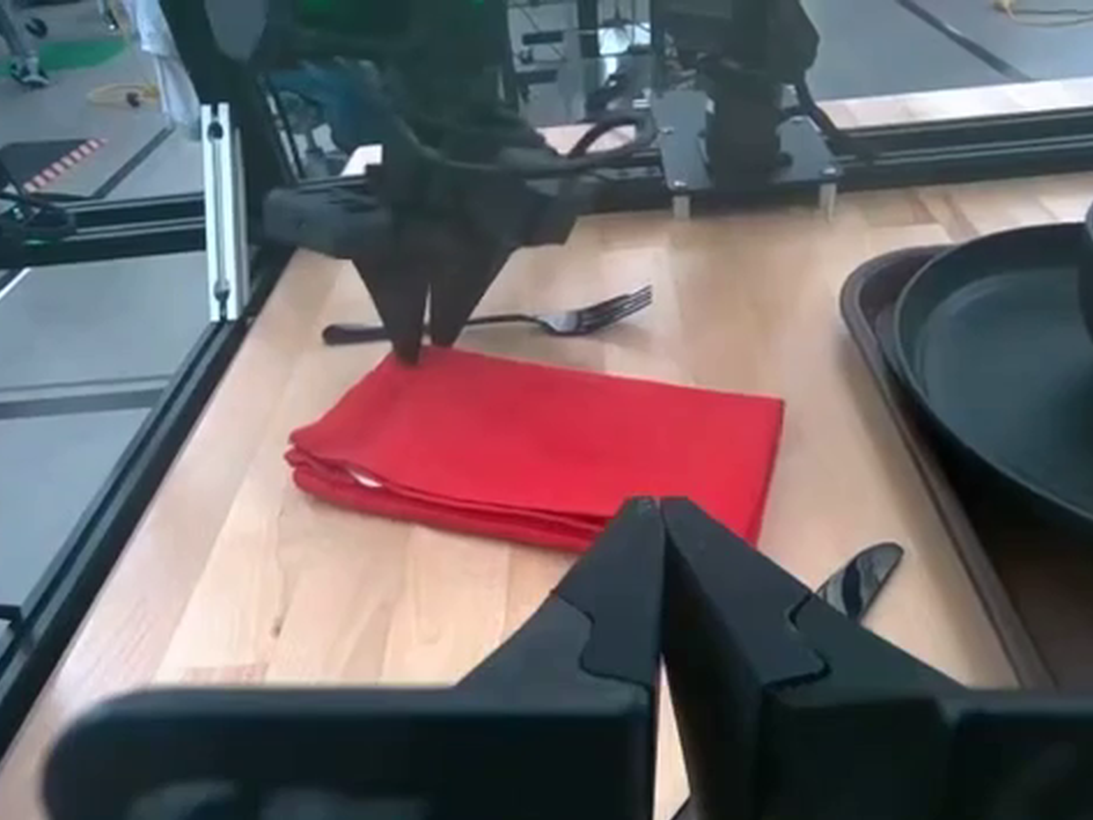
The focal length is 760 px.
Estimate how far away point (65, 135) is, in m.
3.421
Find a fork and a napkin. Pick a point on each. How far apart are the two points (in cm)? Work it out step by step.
Fork: pixel (577, 323), depth ≈ 45.5 cm
Napkin: pixel (480, 443), depth ≈ 36.6 cm
Offset in the image plane ≈ 8.3 cm
Depth offset = 45.5 - 36.6 = 8.9 cm
Distance = √(offset in the image plane² + depth offset²) = √(8.3² + 8.9²) = 12.2 cm
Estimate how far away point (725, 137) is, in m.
0.544
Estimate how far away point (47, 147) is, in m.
3.332
